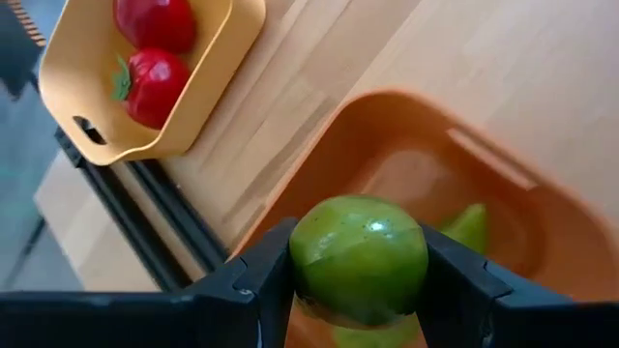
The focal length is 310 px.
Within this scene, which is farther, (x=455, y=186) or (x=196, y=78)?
(x=196, y=78)

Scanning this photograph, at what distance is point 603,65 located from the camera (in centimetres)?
18.4

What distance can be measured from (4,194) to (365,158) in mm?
3213

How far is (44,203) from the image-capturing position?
44.1 cm

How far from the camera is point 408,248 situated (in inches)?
3.04

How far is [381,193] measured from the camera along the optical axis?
238mm

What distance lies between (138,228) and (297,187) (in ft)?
0.765

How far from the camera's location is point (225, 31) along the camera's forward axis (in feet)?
0.825

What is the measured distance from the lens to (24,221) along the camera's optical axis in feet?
7.375

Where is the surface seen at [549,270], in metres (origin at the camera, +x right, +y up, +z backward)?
(0.147, -0.058, -0.192)

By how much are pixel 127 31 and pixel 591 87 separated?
36.0 cm

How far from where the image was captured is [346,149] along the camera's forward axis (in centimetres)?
20.6

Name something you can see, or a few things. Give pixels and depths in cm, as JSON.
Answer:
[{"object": "orange basket", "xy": [464, 184], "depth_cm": 21.3}, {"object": "green cucumber", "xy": [358, 256], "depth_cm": 7.5}]

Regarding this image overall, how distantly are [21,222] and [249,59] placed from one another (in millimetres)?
2892

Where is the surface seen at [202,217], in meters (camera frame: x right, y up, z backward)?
(-0.110, -0.041, -0.313)

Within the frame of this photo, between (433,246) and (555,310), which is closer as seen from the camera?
(555,310)

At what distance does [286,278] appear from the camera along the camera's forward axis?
0.271 feet

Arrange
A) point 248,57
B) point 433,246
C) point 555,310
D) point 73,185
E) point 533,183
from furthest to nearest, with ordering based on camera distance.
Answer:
point 73,185
point 248,57
point 533,183
point 433,246
point 555,310
